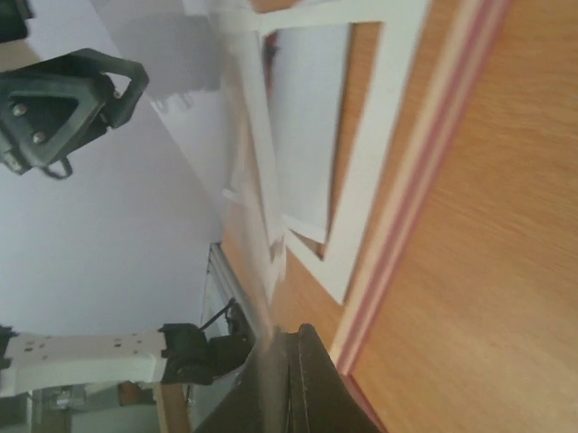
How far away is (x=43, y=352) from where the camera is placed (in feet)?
1.517

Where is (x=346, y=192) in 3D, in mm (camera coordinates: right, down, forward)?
(60, -26, 381)

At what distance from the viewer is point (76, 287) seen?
0.773 metres

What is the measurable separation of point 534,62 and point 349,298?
254 mm

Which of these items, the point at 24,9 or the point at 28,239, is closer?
the point at 24,9

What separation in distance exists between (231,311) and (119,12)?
555 millimetres

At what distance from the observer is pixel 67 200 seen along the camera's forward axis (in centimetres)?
69.5

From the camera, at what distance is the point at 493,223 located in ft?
0.774

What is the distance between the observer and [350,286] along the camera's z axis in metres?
0.376

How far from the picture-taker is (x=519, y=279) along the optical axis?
0.221 m

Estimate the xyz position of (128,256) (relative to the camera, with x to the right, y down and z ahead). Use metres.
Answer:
(-0.353, 0.088, 0.794)

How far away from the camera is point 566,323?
19.8 cm

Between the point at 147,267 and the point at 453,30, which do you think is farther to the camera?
the point at 147,267

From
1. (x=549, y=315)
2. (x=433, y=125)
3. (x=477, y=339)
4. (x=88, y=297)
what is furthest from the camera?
(x=88, y=297)

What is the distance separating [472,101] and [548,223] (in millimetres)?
97

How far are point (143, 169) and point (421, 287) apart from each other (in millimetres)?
616

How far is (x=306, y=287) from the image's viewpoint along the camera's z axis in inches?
17.94
